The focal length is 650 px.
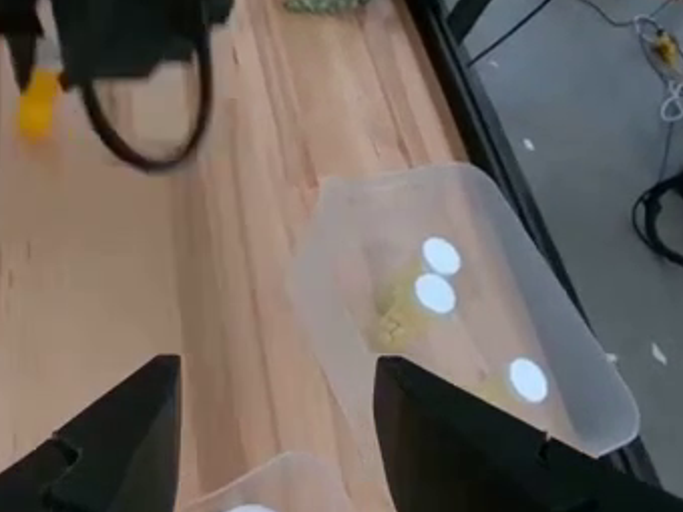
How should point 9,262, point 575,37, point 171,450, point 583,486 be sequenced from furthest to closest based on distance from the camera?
point 575,37 → point 9,262 → point 171,450 → point 583,486

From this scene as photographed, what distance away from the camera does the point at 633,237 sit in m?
2.200

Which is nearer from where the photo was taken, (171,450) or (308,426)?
(171,450)

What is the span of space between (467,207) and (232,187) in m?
0.165

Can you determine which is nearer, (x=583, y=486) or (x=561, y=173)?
(x=583, y=486)

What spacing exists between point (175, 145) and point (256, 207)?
0.074 meters

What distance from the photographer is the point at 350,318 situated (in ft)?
1.473

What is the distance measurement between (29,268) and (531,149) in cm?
205.8

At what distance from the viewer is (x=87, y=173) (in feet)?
1.366

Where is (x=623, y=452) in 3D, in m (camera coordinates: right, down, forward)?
(0.184, 0.131, 0.467)

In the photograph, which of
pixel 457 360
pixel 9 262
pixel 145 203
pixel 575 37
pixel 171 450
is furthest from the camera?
pixel 575 37

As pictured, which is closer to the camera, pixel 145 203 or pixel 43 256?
pixel 43 256

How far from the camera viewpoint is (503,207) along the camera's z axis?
0.450 meters

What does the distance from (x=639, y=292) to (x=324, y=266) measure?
182.0 centimetres

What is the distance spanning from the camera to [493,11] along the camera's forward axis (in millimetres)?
2624

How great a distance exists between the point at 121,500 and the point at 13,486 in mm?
11

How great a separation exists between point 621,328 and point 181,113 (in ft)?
5.663

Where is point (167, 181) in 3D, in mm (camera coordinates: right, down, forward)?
(-121, -52, 442)

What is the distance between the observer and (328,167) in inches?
20.39

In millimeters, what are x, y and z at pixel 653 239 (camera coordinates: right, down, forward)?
(943, -47, 2198)

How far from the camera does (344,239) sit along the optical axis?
48.4cm

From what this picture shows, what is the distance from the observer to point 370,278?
0.477 meters

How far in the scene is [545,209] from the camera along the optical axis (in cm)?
209.1
